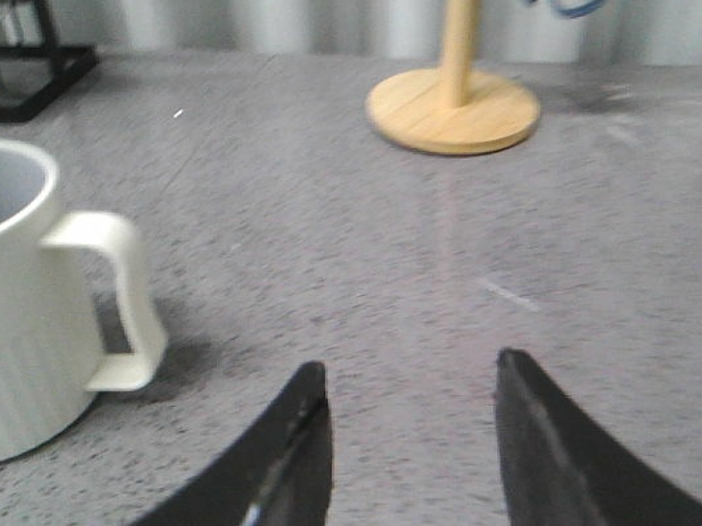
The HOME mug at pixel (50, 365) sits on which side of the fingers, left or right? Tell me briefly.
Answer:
Easy: left.
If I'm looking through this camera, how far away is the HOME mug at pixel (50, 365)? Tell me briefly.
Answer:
228 mm, roughly.
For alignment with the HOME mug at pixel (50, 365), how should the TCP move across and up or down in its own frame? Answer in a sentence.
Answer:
It's 127 mm to the left and 53 mm down in the gripper's frame.
